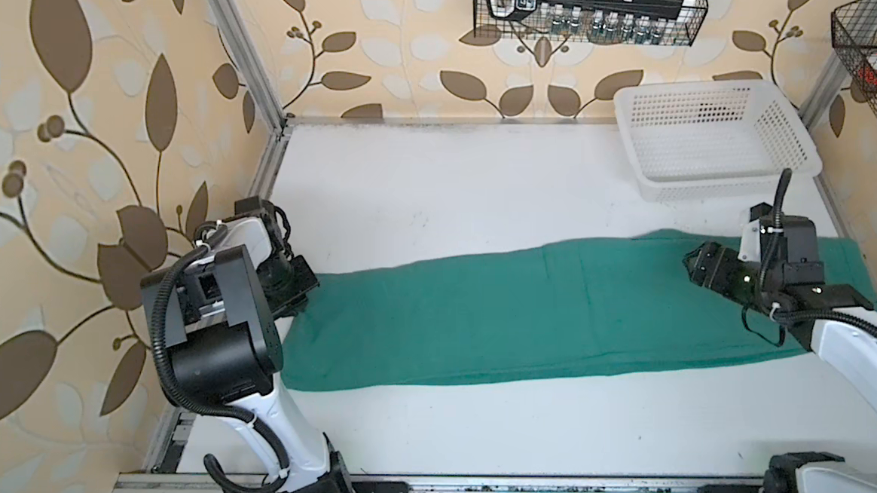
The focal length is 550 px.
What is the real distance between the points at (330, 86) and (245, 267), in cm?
73.2
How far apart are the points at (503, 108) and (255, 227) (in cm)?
66.5
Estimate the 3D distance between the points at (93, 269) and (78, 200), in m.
0.096
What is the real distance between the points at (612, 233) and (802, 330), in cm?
46.4
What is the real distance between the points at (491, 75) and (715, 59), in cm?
46.1
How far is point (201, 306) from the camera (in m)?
0.540
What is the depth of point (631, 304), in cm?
94.7
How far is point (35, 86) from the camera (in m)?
0.650
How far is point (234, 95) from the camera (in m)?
1.115
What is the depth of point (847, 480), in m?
0.586
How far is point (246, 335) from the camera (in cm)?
50.3
